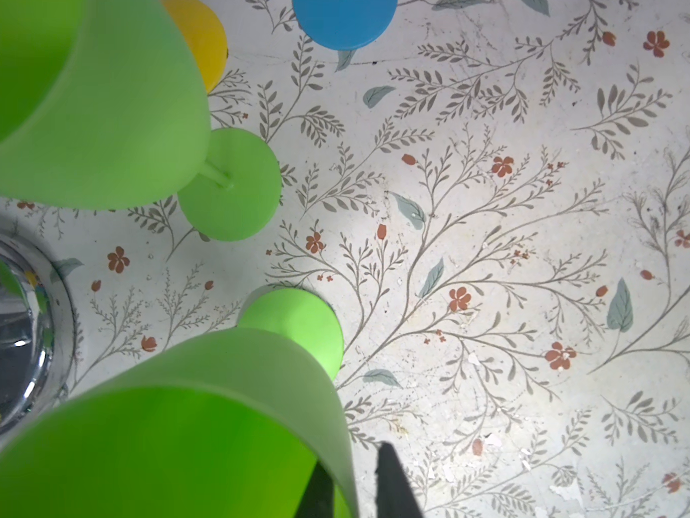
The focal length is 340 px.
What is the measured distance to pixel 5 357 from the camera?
0.23 meters

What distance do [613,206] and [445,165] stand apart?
0.379ft

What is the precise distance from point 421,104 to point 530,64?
7.8 centimetres

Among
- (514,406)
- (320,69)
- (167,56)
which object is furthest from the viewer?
(320,69)

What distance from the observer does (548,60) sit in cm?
23.2

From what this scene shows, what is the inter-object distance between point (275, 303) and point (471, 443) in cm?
16.0

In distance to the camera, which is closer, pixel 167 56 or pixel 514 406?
pixel 167 56

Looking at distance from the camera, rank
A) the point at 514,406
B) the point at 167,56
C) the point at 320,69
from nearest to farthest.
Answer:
the point at 167,56, the point at 514,406, the point at 320,69

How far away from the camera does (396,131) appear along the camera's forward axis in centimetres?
23.8

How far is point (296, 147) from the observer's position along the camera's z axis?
243 millimetres

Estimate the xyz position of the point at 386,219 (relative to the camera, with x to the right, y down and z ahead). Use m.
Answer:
(0.029, -0.026, 0.235)

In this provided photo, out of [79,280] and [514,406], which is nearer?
[514,406]

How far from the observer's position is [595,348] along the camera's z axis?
219 mm

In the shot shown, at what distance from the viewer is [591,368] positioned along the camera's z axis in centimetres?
21.9

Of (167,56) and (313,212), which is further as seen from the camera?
(313,212)

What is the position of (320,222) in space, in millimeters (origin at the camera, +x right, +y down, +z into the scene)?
(-17, -23, 239)

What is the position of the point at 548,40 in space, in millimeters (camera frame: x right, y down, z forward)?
(140, -140, 233)

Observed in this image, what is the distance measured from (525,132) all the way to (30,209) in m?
0.36

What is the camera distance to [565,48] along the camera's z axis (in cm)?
23.1

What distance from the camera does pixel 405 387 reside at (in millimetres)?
228

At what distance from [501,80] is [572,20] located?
0.201ft

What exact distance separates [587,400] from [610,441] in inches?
1.14

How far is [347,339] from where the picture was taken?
233mm
